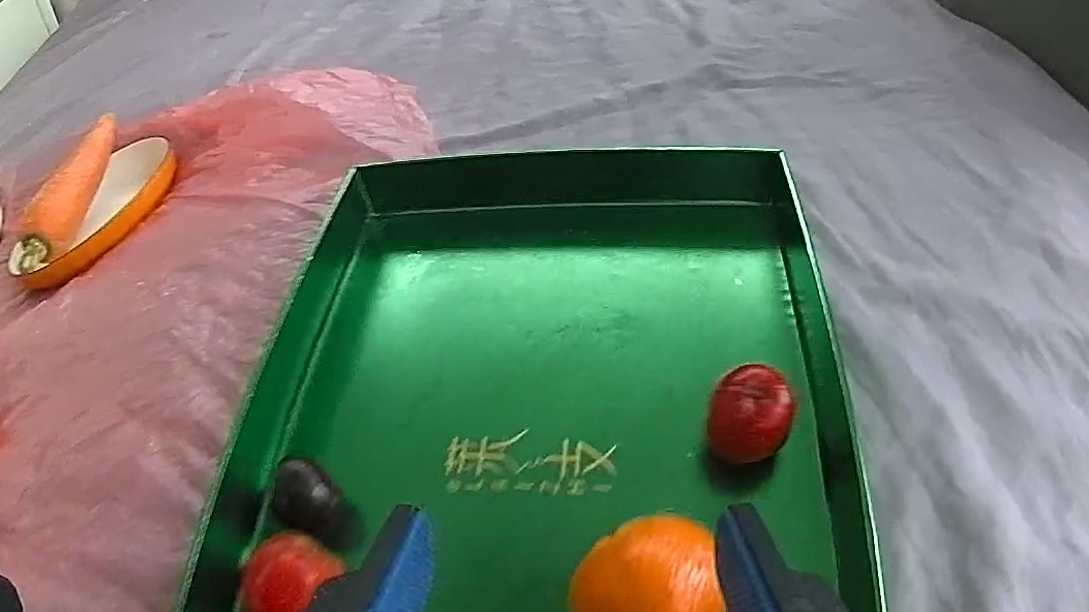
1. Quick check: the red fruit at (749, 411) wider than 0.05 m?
Nope
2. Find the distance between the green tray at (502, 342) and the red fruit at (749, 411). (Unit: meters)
It comes to 0.109 m.
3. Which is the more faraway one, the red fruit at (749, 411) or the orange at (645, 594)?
The red fruit.
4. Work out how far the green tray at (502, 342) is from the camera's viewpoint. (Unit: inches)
10.4 in or so.
